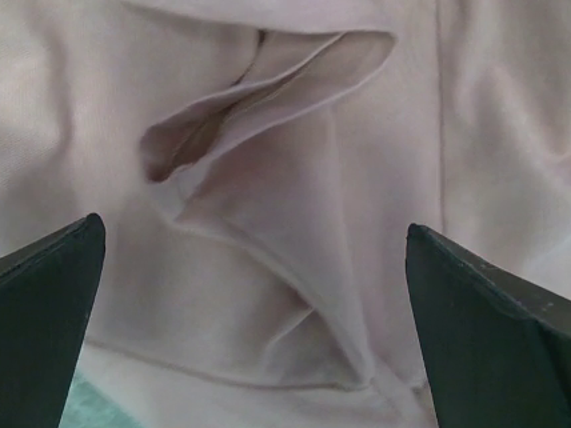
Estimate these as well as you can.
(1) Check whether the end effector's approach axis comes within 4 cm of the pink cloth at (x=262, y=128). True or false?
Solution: True
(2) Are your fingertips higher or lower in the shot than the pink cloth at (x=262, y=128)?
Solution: Lower
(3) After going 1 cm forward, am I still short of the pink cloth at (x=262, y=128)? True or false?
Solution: True
